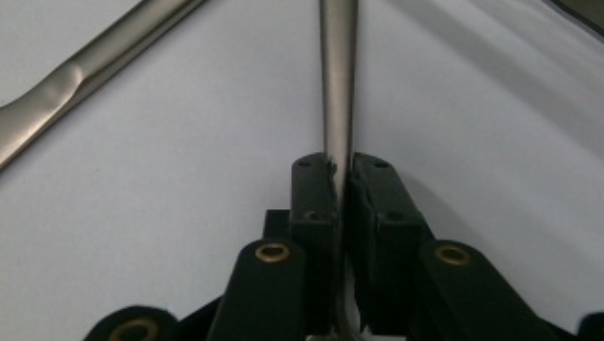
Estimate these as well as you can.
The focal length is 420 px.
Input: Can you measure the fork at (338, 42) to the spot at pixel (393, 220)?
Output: Roughly 0.066 m.
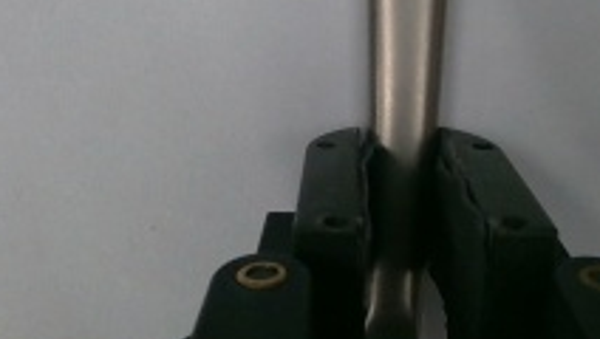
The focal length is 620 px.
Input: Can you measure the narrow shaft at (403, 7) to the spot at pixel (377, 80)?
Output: Roughly 0.012 m.
